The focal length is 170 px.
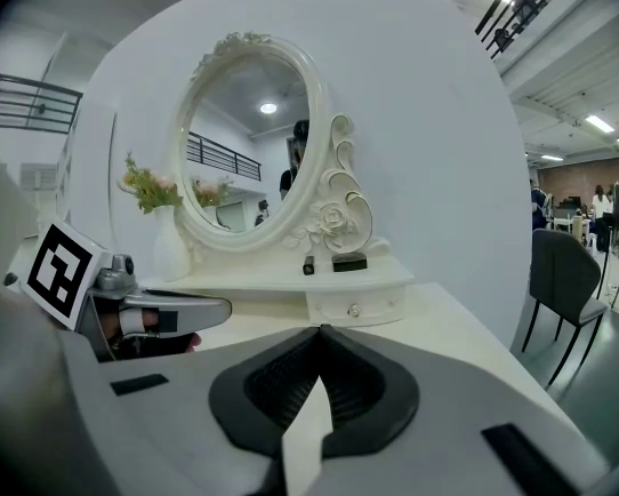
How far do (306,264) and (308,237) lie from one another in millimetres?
91

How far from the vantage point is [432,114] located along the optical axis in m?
0.31

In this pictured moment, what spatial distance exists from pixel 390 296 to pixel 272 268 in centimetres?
27.6

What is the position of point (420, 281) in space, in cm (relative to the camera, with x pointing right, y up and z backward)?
(28.6, -9.0, -39.4)

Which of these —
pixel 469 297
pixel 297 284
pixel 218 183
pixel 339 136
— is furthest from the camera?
pixel 218 183

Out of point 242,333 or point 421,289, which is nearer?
point 242,333

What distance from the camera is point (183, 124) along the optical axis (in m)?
0.44

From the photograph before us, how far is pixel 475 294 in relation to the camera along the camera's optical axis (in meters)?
0.37

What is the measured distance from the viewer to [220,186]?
0.58 m

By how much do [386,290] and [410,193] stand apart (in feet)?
0.85

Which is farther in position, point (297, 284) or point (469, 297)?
point (469, 297)

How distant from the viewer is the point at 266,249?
425 millimetres

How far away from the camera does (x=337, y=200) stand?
360 millimetres

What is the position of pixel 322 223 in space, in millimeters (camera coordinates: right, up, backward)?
(28, 52, -365)

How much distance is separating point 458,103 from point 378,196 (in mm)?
372

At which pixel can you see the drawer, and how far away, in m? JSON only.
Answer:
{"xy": [350, 311], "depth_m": 0.273}

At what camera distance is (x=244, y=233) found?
0.42 metres

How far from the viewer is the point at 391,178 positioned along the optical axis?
14.64 inches
